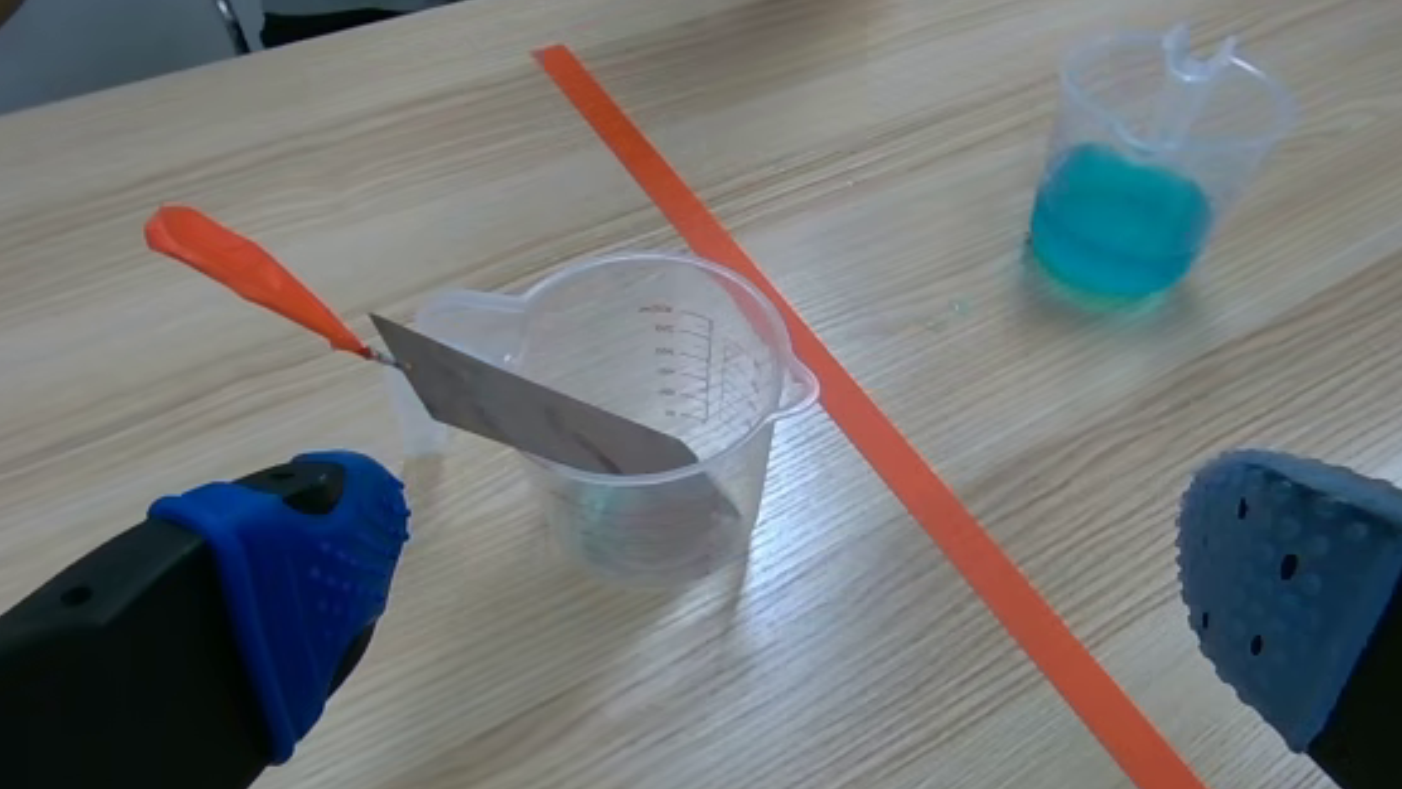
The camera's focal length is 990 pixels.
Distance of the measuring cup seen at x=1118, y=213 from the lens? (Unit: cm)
41.8 centimeters
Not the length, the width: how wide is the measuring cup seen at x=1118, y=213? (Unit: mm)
85 millimeters
